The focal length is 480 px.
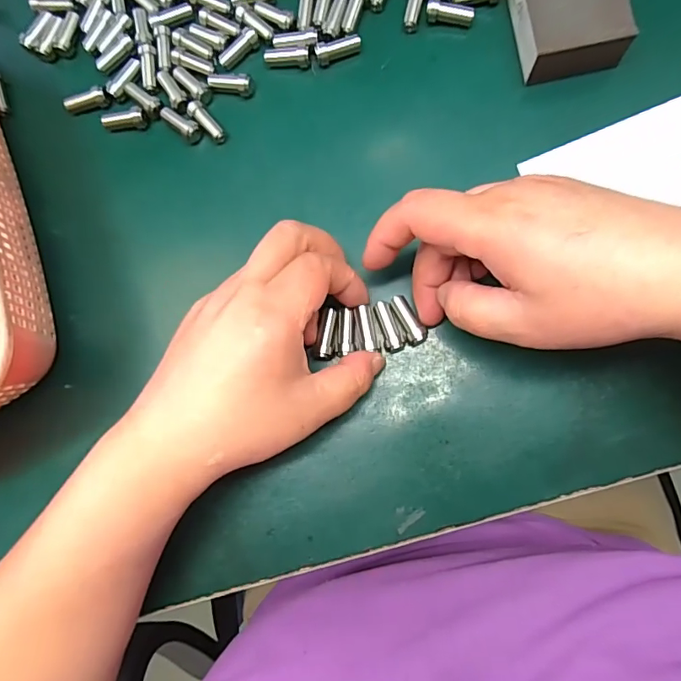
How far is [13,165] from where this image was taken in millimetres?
289

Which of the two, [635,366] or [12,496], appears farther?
[12,496]

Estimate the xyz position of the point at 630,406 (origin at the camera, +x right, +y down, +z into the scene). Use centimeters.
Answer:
(14.6, 3.3, 24.2)

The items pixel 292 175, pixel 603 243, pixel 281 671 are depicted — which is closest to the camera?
pixel 603 243

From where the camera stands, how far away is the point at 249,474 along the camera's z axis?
25.7cm

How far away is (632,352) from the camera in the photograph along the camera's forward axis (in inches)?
9.48

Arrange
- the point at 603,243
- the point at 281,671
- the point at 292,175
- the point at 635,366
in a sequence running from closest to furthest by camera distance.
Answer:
1. the point at 603,243
2. the point at 281,671
3. the point at 635,366
4. the point at 292,175

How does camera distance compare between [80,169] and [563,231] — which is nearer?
[563,231]

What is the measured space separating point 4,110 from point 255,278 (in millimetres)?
224

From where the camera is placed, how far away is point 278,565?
250 mm

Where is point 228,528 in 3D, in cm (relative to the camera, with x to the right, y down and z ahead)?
(-5.9, 9.9, 25.5)

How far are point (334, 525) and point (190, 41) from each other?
0.290 metres

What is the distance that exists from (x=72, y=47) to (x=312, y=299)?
0.241 meters

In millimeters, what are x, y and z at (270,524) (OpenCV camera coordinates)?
(-37, 97, 253)

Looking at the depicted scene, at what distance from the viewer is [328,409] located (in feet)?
0.729

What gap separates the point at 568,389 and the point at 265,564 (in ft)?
0.591

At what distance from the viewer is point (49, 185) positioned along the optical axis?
0.291m

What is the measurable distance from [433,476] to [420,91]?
216 mm

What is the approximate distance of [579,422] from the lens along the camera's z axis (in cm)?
24.4

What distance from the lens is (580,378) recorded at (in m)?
0.246

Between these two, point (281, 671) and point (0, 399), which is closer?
point (281, 671)

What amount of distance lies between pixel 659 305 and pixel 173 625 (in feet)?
1.402

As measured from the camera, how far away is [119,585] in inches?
8.24
